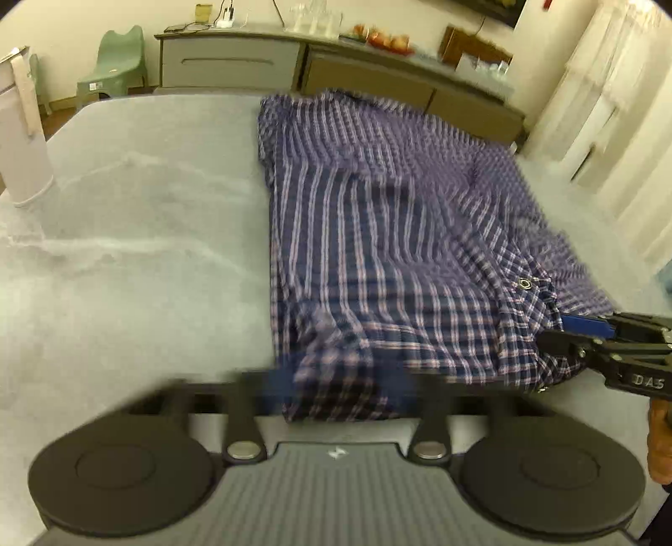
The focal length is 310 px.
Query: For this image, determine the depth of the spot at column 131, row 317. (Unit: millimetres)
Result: The camera is 158 mm from the spot at column 131, row 317.
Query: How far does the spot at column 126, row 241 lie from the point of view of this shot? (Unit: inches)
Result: The depth is 7.5 in.
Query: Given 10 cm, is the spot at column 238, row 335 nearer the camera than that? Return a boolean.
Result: False
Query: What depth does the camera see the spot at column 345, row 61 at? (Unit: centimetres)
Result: The depth is 102.6 cm.
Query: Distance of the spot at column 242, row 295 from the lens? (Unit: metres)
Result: Somewhere near 0.188 m.
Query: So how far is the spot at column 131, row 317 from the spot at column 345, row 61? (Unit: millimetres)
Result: Close to 1265 mm.
